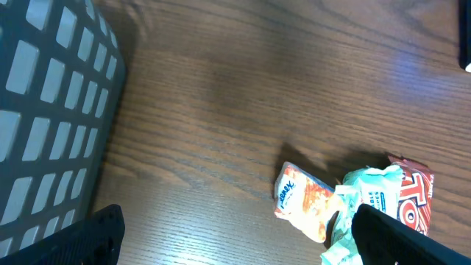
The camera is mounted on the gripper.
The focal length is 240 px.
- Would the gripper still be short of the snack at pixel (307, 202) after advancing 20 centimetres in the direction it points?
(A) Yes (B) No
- B
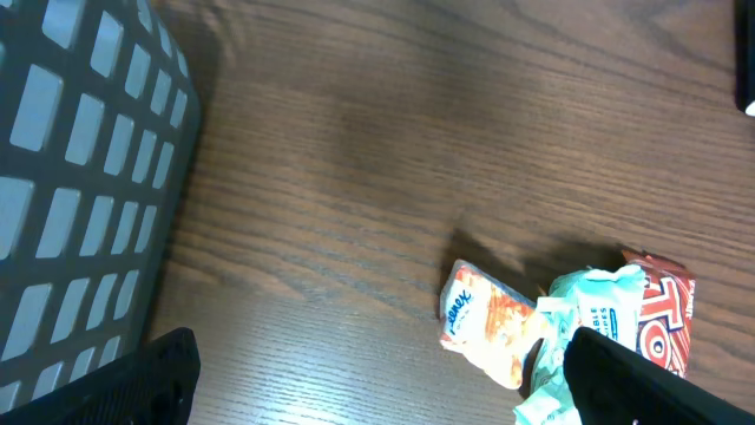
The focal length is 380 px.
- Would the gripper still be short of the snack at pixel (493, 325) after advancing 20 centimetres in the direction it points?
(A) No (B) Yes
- A
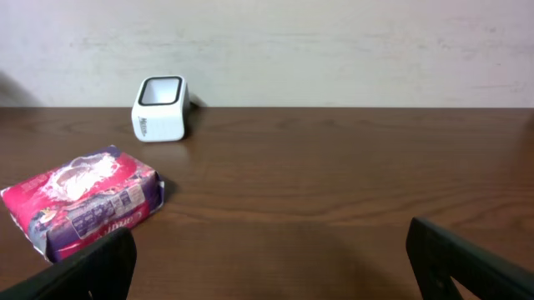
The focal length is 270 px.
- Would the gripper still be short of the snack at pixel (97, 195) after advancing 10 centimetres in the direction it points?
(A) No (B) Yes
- B
